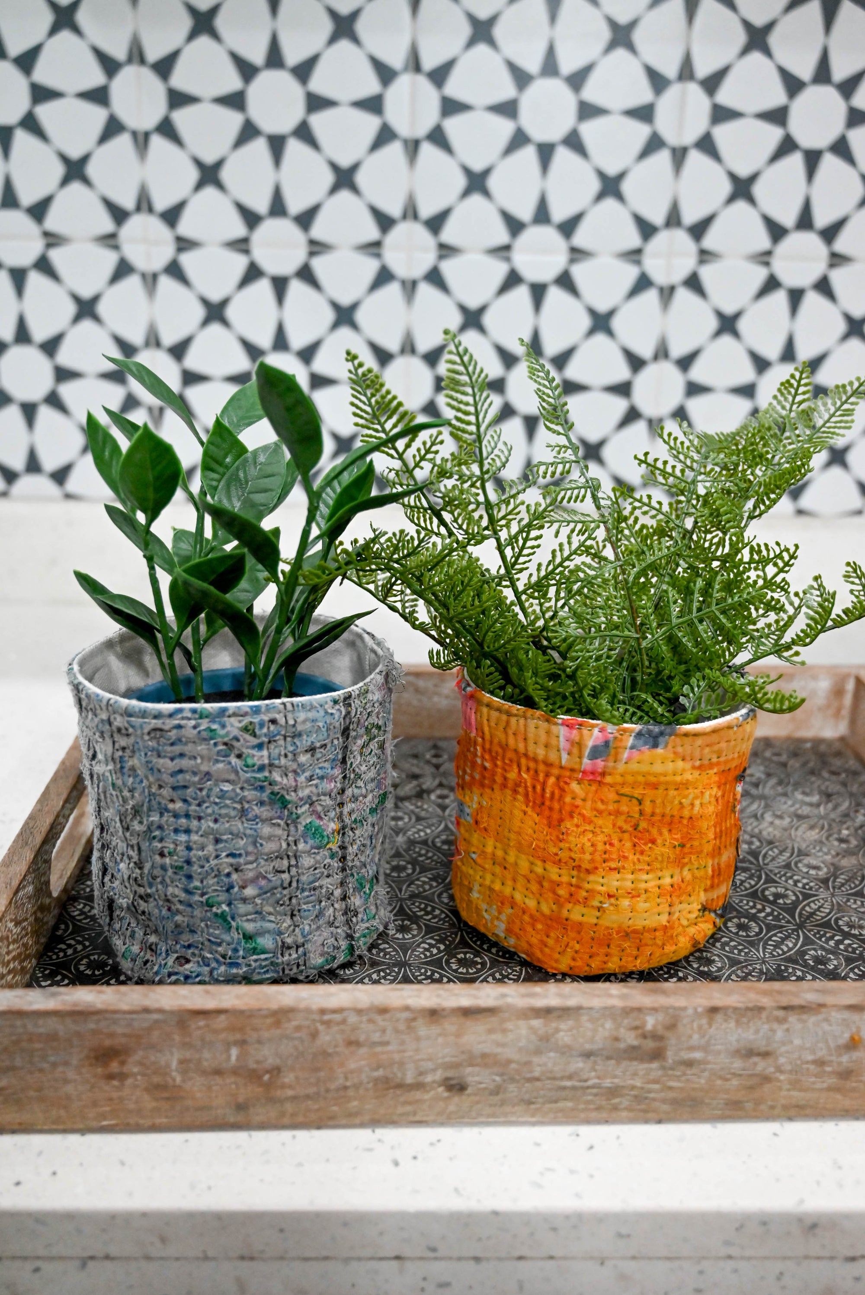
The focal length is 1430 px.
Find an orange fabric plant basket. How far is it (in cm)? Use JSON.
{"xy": [596, 834], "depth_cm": 66.3}
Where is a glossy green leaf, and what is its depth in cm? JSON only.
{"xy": [376, 447], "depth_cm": 62.1}
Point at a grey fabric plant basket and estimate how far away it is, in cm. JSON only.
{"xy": [237, 814], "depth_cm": 64.1}
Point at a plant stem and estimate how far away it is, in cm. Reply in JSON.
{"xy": [289, 589], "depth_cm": 64.6}
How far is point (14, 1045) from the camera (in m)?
0.600
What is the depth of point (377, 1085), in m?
0.615
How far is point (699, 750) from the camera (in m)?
0.658
